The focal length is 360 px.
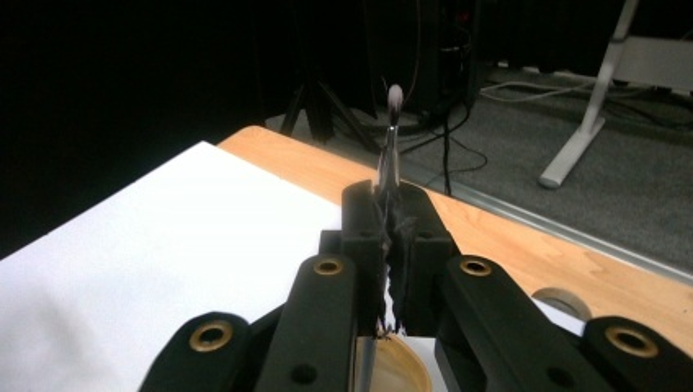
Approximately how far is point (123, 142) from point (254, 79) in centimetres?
54.4

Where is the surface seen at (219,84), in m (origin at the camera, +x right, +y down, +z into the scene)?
(-0.437, -0.387, 1.229)

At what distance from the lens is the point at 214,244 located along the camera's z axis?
410 mm

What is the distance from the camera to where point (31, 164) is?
0.83m

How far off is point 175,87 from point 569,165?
4.535 feet

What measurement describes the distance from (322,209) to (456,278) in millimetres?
363

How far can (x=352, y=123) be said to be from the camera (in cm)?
151.4

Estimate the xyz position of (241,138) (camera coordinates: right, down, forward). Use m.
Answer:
(-0.184, -0.101, 0.623)

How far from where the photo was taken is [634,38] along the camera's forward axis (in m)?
1.17

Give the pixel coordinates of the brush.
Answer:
(391,142)

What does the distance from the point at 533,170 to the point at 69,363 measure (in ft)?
4.76

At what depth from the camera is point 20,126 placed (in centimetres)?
79.4

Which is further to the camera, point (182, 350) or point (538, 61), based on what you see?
point (538, 61)

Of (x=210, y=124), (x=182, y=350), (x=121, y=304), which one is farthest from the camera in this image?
(x=210, y=124)

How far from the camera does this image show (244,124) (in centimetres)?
139.0

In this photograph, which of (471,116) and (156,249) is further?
(471,116)

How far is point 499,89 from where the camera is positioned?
1853mm

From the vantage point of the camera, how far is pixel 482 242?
0.38 meters
